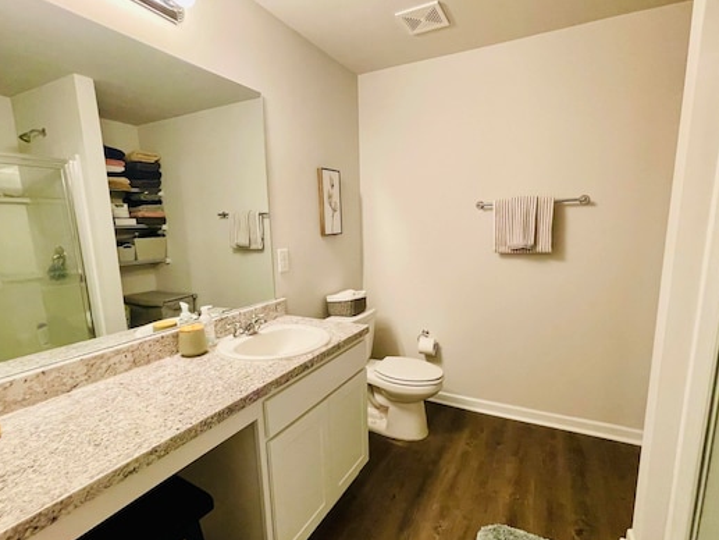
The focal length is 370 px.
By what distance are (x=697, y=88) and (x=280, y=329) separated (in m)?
1.70

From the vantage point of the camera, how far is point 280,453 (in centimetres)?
120

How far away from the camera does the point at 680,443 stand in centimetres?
115

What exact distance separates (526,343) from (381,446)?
1083 millimetres

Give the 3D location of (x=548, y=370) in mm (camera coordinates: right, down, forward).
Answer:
(1165, 623, 2200)

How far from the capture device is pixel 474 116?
87.9 inches

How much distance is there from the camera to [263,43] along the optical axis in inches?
71.7

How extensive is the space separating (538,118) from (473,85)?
0.44 meters

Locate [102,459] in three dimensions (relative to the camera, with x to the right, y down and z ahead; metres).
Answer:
(-0.54, 0.40, 0.77)

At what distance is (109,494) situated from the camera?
2.46 ft

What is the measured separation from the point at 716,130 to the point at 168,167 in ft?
6.04

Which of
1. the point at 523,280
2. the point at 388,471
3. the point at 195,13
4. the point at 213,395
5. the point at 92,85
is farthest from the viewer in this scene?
the point at 523,280

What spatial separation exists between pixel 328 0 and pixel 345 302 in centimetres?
152

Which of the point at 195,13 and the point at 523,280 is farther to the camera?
the point at 523,280

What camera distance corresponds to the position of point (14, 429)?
3.02 ft

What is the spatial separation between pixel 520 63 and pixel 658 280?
1.40m

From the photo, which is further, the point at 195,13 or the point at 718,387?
the point at 195,13

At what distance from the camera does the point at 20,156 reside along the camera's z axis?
3.57 ft

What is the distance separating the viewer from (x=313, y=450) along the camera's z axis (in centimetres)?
137

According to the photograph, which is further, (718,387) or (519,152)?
(519,152)

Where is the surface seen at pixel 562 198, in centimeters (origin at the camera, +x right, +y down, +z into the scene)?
(114, -40, 205)

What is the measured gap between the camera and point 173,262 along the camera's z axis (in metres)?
1.53

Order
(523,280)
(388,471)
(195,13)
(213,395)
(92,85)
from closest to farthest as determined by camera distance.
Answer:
(213,395) < (92,85) < (195,13) < (388,471) < (523,280)
